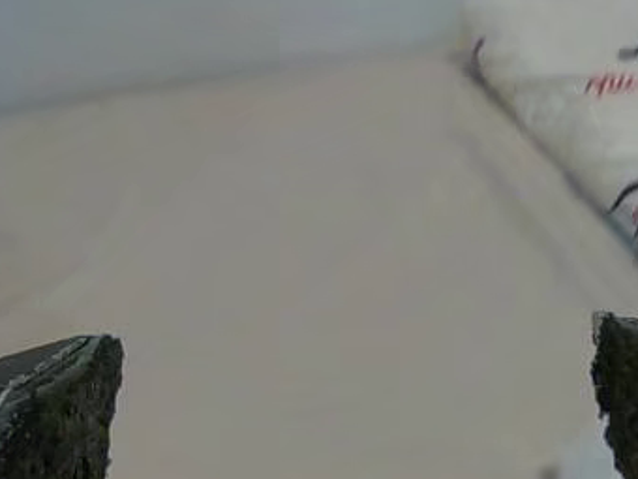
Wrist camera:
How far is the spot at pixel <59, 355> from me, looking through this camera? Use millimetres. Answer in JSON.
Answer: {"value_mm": 92}
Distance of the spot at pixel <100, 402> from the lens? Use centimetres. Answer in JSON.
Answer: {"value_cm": 9.9}
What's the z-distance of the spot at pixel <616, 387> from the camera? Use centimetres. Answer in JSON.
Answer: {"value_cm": 10.0}
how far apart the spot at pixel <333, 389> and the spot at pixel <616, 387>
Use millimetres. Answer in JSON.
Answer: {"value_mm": 445}
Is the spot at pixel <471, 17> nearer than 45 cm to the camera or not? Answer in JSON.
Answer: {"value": false}
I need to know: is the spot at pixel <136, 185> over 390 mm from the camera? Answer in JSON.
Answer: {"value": true}
